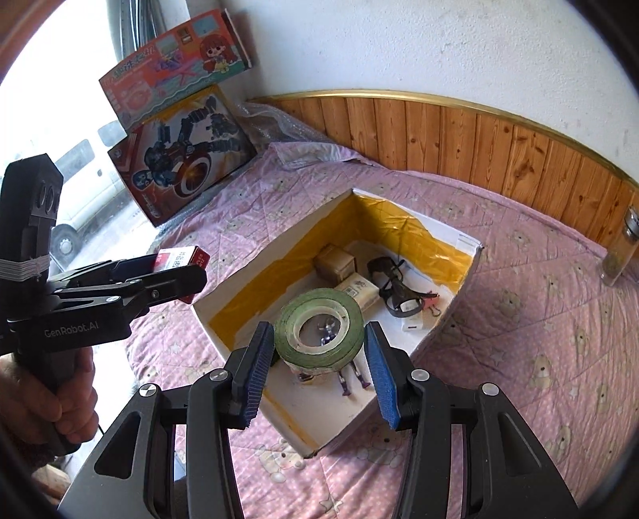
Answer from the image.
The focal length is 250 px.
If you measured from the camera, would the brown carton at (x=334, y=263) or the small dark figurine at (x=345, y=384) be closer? the small dark figurine
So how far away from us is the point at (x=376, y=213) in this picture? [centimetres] ~38.3cm
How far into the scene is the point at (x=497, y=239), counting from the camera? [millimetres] ~406mm
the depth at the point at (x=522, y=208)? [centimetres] ~43.5cm
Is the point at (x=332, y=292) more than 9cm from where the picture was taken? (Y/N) Y
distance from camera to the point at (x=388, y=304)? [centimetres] ~34.2cm
